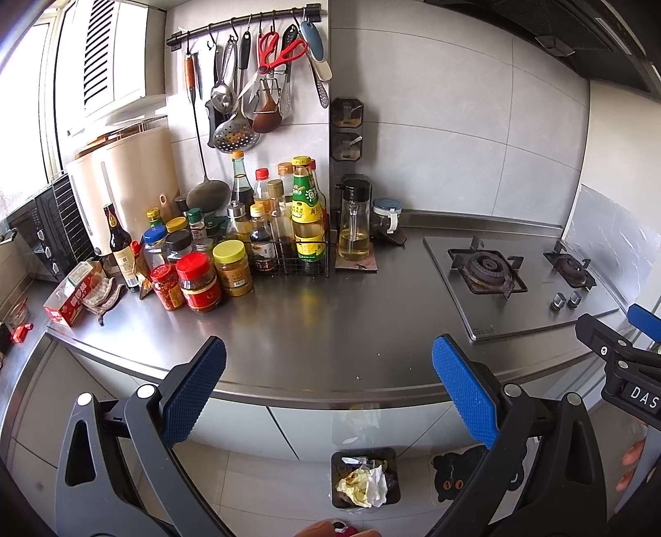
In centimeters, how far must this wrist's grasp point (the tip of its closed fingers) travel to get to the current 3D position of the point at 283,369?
30.8

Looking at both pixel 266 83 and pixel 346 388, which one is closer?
pixel 346 388

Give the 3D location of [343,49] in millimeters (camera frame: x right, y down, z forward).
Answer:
(34, -600, 517)

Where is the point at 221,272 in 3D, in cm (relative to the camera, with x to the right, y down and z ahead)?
(-23.1, 1.5, 50.3)

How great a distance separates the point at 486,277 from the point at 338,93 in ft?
2.077

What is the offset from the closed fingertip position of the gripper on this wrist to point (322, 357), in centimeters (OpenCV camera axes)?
(-1.5, 12.2, 28.6)

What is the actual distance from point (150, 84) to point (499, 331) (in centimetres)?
99.4

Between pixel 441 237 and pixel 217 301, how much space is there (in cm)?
65.4

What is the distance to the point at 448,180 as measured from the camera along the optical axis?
2.429 ft

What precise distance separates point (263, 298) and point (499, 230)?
2.807ft

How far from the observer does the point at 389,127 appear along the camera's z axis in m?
0.654

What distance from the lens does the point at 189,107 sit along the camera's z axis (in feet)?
1.621

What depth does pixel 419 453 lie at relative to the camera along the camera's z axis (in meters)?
0.750

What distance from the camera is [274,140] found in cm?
56.8

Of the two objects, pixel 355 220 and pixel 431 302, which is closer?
pixel 431 302

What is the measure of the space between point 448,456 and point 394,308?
91.9 cm

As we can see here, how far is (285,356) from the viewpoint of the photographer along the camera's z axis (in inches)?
16.42

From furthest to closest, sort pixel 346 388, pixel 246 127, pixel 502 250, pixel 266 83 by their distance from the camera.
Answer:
pixel 502 250 → pixel 246 127 → pixel 266 83 → pixel 346 388

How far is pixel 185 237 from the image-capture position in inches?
19.02

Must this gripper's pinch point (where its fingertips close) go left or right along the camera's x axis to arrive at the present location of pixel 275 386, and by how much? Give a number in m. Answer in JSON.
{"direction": "left", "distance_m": 0.088}

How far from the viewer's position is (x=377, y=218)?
0.712m

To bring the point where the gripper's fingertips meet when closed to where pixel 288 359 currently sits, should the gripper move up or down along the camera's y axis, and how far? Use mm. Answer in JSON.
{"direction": "down", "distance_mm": 126}

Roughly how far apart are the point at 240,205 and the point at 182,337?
311mm

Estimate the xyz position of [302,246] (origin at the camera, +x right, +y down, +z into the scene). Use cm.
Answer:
(-6.4, -4.2, 56.3)

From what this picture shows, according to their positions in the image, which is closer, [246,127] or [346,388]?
[346,388]

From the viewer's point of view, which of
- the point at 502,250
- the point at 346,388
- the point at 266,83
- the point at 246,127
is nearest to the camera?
the point at 346,388

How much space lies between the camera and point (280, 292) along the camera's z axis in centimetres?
55.3
